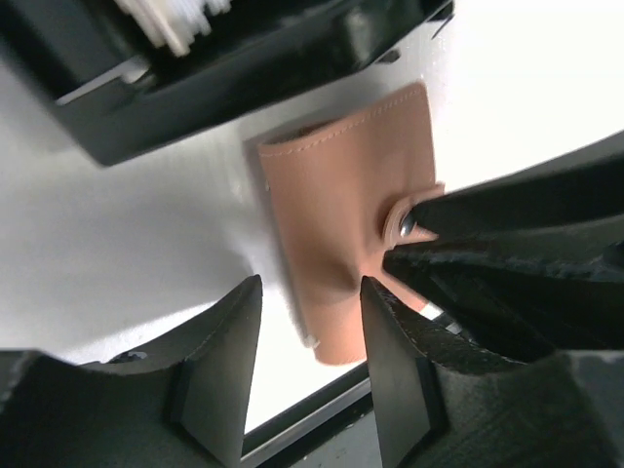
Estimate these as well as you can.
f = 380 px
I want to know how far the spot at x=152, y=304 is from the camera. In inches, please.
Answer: 5.2
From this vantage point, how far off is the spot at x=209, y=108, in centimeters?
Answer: 6.7
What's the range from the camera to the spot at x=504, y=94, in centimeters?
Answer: 19.9
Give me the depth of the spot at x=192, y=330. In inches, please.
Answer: 3.6
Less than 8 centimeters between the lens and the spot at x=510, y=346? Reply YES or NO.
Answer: NO.
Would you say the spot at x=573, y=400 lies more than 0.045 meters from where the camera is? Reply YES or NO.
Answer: NO.
